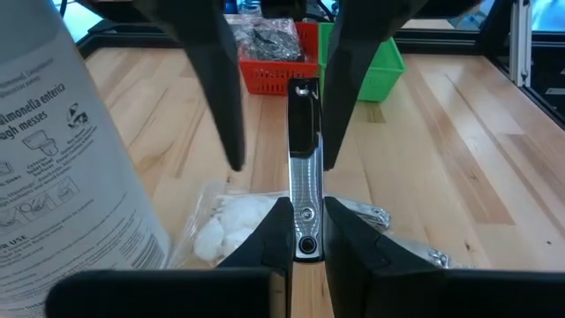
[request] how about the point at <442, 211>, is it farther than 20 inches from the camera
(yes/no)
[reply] No
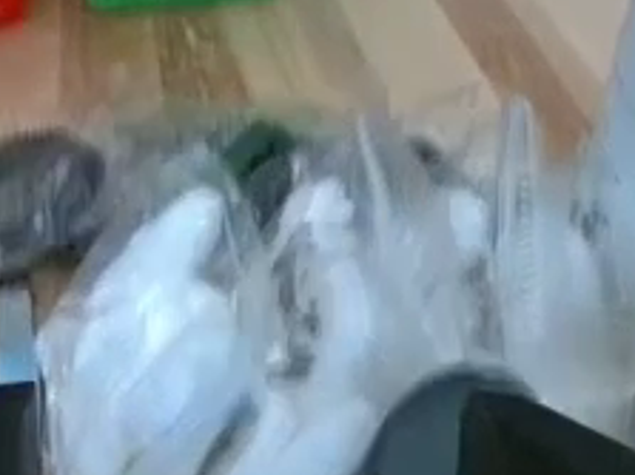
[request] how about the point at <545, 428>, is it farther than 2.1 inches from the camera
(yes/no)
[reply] Yes
